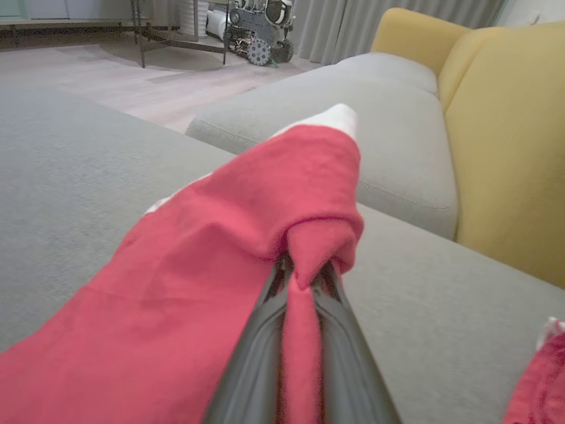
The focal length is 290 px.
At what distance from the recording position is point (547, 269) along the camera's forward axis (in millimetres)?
389

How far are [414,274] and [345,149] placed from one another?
0.656 ft

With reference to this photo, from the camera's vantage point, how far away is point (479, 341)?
0.672 feet

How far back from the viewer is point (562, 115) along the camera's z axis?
0.358m

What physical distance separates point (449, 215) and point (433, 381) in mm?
398

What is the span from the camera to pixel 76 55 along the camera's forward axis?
1880 millimetres

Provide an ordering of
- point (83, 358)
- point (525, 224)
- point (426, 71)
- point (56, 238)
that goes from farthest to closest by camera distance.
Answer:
point (426, 71), point (525, 224), point (56, 238), point (83, 358)

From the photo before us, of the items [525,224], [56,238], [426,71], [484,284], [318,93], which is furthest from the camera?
[426,71]

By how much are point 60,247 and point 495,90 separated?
34.43 inches

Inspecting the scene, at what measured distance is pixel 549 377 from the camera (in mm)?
163

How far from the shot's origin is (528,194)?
0.383 meters

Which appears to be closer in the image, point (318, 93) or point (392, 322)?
point (392, 322)

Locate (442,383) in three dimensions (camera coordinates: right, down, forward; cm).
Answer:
(10.3, 11.1, 17.2)

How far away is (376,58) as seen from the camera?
6.155 feet

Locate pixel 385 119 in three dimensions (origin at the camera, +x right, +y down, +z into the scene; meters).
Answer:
(0.258, -0.229, 0.729)

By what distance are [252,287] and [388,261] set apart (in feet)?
0.652

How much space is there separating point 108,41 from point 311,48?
201.6 centimetres

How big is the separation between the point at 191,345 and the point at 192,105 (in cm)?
163.9

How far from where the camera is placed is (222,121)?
575 mm

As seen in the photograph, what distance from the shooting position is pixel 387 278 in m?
0.243

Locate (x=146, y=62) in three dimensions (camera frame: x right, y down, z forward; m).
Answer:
(-0.898, -0.988, 2.038)

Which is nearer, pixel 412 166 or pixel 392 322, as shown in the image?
pixel 392 322

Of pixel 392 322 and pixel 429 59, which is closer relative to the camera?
pixel 392 322
